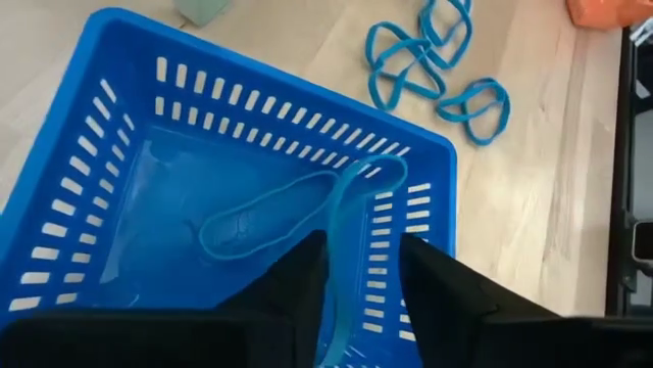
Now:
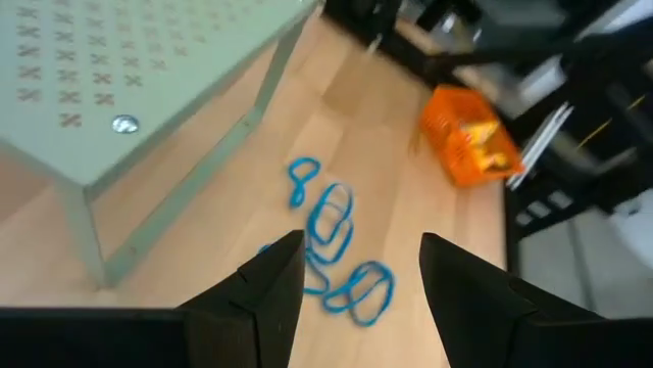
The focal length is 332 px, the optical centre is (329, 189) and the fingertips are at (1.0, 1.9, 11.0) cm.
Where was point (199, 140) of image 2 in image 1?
out of view
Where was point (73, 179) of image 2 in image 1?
out of view
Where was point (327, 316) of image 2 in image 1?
[441, 122]
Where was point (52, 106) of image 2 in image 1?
out of view
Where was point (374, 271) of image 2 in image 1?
[490, 90]
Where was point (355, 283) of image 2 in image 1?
[470, 96]
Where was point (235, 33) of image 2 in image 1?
out of view
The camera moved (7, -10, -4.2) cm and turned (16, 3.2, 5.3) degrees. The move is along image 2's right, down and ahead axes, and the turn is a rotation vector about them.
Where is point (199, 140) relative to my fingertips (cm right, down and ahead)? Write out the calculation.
Same point in image 1: out of view, so can't triangulate
Depth by eye ≈ 33.0 cm
Right of the camera = (x − centre x) × depth / focal length = (199 − 329) × 33.0 / 332 = -12.9 cm
Down from the camera = (y − centre y) × depth / focal length = (140 − 189) × 33.0 / 332 = -4.9 cm
Offset = (right, down, depth) − fingertips = (-12.9, -4.9, 33.0) − (1.0, 1.9, 11.0) = (-13.9, -6.8, 22.0) cm
Between the fingers? no
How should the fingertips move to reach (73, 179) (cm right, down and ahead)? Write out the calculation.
Same point in image 1: out of view, so can't triangulate
Depth by eye ≈ 12.0 cm
Right of the camera ≈ -9.4 cm
Down from the camera ≈ -0.4 cm
Offset = (right, down, depth) − fingertips = (-9.4, -0.4, 12.0) − (1.0, 1.9, 11.0) = (-10.4, -2.3, 1.0) cm
Between the fingers? no
